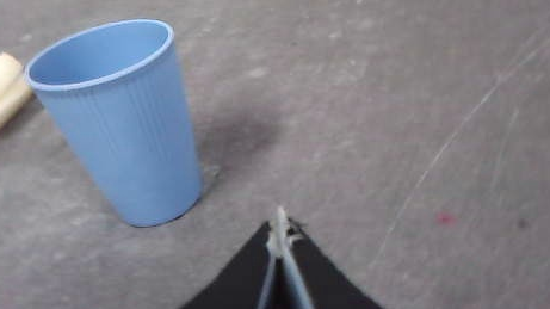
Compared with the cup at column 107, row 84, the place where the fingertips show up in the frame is lower.
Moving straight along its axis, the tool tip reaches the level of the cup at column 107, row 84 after 13.8 centimeters.
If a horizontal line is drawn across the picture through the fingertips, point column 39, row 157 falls above it.
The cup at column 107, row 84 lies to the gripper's left.
